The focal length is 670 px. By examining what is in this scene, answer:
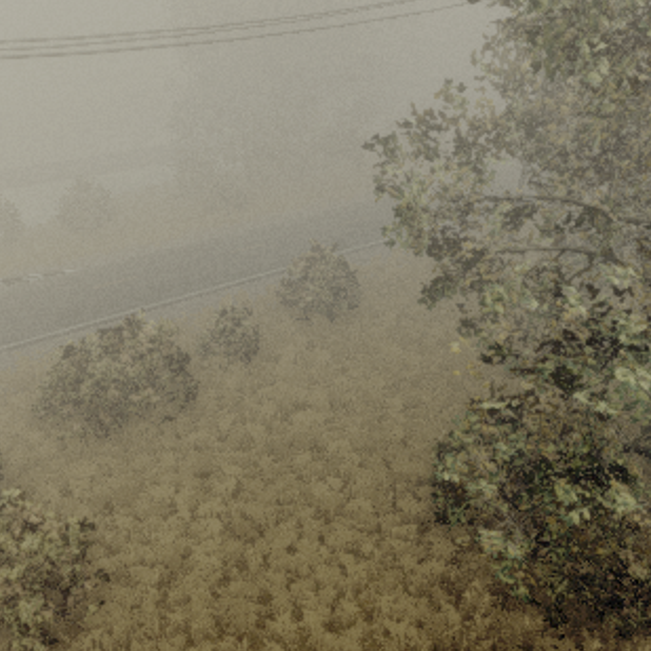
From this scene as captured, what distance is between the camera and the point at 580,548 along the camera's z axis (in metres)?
12.4

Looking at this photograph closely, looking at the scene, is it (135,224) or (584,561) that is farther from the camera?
(135,224)

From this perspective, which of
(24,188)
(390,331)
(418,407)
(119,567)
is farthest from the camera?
(24,188)

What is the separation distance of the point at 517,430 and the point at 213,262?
21338 mm

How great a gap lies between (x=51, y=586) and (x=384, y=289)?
19534 mm

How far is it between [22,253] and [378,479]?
2678 centimetres

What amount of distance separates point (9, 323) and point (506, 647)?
71.9ft

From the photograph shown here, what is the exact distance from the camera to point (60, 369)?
18271 mm

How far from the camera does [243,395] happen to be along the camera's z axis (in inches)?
843

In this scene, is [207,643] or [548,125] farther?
[548,125]

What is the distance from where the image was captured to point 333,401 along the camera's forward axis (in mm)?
20875

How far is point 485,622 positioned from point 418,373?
31.4ft

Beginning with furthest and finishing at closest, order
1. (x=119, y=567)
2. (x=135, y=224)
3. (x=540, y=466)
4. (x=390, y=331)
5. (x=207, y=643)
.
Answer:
1. (x=135, y=224)
2. (x=390, y=331)
3. (x=119, y=567)
4. (x=207, y=643)
5. (x=540, y=466)

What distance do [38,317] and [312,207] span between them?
21.3 m

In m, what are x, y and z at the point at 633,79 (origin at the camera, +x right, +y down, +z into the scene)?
(3.67, -3.01, 8.70)

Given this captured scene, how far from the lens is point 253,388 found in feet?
71.3

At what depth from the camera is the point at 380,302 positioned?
1072 inches

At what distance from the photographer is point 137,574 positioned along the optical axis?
1399 cm

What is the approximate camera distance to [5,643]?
12.1 meters

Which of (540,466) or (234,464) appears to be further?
(234,464)

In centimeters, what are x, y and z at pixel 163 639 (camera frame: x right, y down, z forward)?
(-318, 604, 1280)
